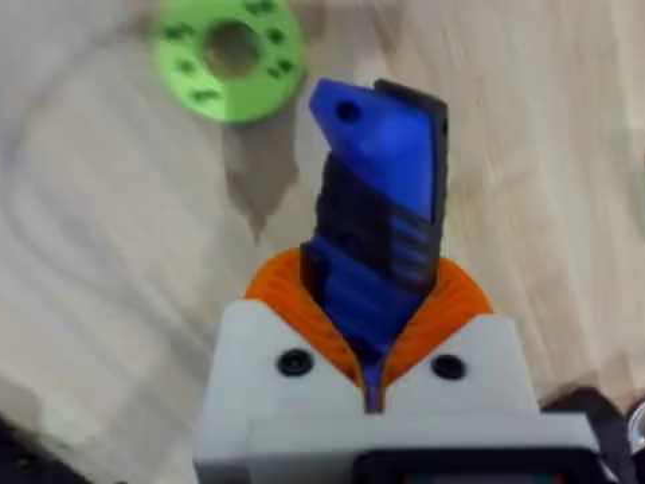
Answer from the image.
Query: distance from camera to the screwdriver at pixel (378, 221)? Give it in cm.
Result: 16.7 centimeters
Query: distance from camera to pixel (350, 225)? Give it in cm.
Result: 17.1 centimeters
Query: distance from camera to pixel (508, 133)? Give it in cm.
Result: 39.3 centimeters
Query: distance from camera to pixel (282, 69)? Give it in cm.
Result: 32.1 centimeters
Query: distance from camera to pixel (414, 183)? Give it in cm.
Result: 16.3 centimeters
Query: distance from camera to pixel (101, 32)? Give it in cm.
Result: 30.3 centimeters
